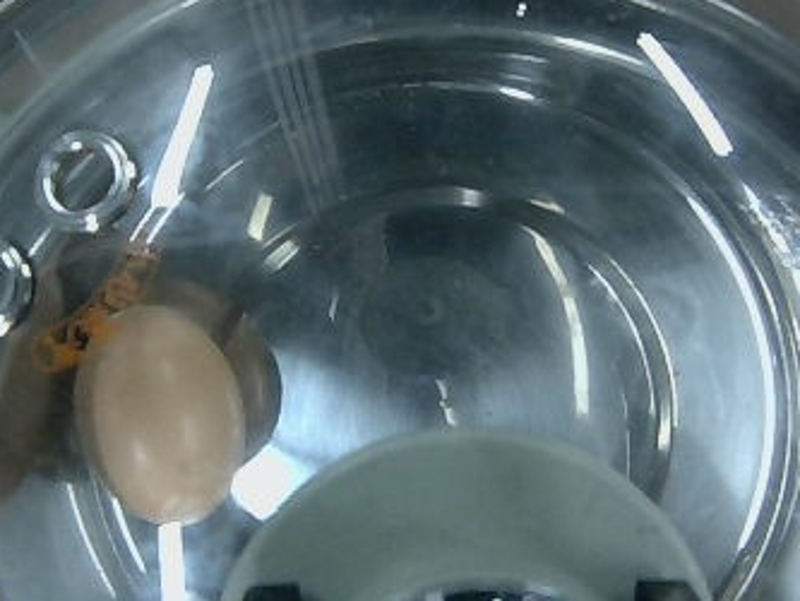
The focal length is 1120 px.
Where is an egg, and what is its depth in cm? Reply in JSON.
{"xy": [154, 390], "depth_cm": 27.9}
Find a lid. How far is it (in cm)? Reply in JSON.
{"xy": [464, 143], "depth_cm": 27.3}
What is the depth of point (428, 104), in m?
0.258
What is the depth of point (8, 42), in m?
0.203
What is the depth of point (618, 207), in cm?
27.9
